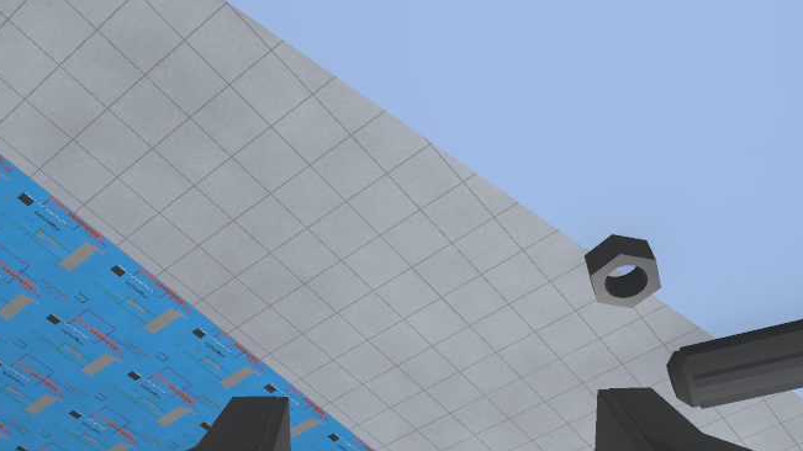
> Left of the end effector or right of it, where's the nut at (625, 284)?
right
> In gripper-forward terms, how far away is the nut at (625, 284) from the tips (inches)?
2.2
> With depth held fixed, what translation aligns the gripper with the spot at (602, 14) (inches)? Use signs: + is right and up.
(1.4, 3.0)
